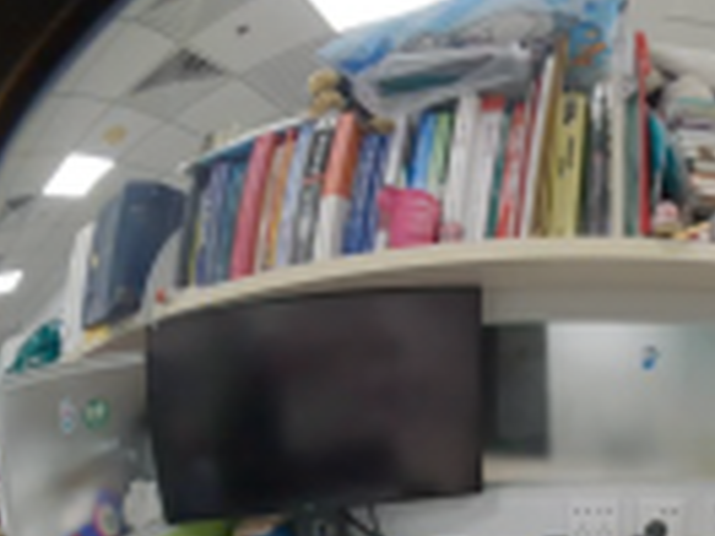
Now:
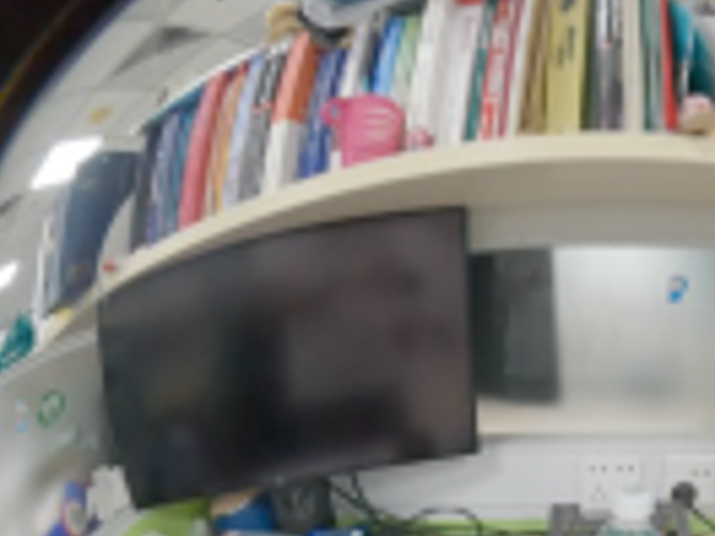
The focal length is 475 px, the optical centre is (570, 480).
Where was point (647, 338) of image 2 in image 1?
[624, 400]
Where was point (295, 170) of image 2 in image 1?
[341, 241]
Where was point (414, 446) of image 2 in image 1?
[427, 485]
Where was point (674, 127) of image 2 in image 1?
[647, 230]
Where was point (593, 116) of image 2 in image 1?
[586, 219]
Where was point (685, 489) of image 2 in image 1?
[656, 526]
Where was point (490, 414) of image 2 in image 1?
[491, 463]
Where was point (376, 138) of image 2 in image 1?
[418, 228]
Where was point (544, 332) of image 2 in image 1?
[539, 394]
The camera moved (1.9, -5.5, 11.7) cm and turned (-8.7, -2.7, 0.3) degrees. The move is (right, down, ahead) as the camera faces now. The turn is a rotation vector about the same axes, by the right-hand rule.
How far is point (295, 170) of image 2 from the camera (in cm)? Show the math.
Match in image 1: (341, 241)
Lens distortion: too large to triangulate
Depth by eye ≈ 37.5 cm
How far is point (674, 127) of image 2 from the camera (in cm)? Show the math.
Match in image 1: (647, 230)
Lens distortion: too large to triangulate
Depth by eye ≈ 29.8 cm
